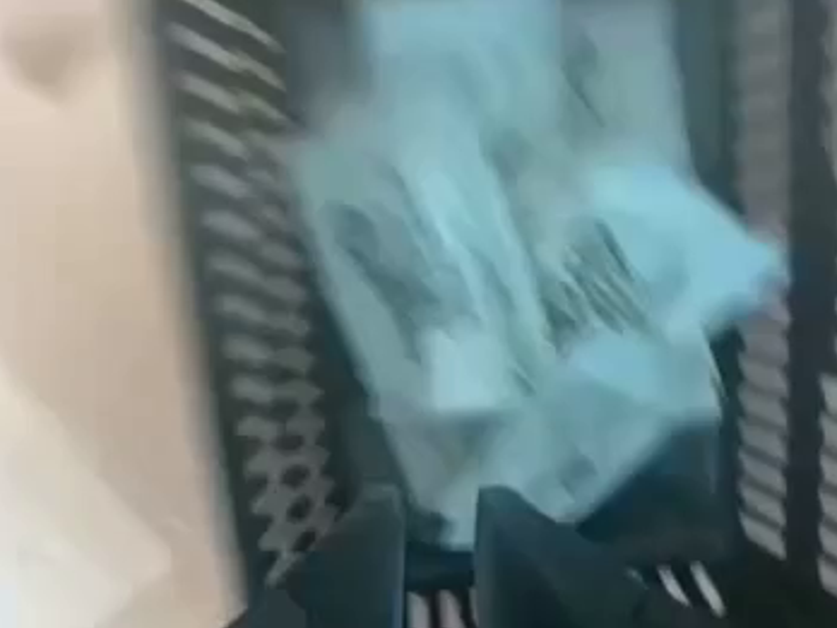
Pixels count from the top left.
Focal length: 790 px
Q1. left/right + up/down from the gripper's centerline to the black slotted bin at x=826, y=56
(A) left by 0.065 m, down by 0.064 m (B) right by 0.065 m, up by 0.064 m (C) right by 0.065 m, down by 0.064 m (D) left by 0.065 m, up by 0.064 m
A1. B

Q2. What is the projected distance from the fingertips to the black slotted bin at x=826, y=56 along the approach direction?
(A) 0.042 m (B) 0.074 m (C) 0.014 m (D) 0.024 m
A2. A

